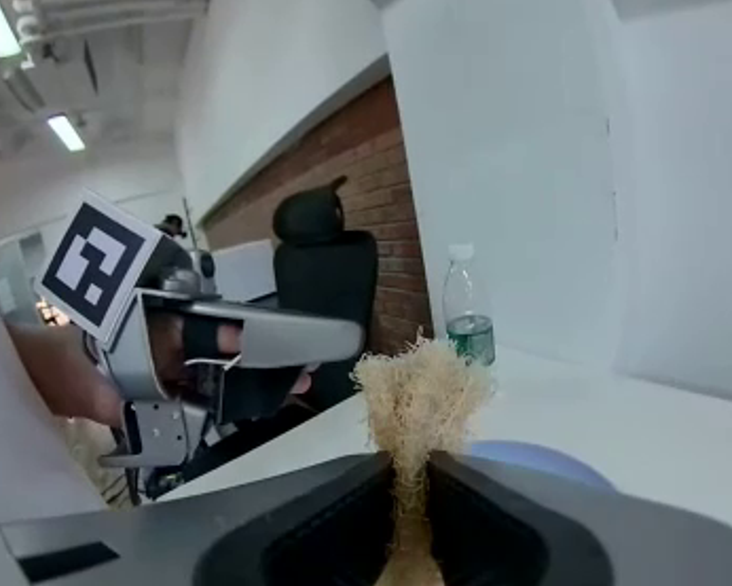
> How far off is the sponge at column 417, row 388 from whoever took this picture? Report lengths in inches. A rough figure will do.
Around 4 in.
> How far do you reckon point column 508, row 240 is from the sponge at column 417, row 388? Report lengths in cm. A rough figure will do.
It comes to 46 cm.
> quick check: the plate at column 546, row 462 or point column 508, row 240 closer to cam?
The plate at column 546, row 462 sits closer.
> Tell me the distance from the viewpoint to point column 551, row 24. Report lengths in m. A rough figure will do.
Approximately 0.31 m.
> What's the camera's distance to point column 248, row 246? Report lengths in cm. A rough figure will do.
The depth is 137 cm.
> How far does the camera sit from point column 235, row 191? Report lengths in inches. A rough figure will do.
94 in, roughly.
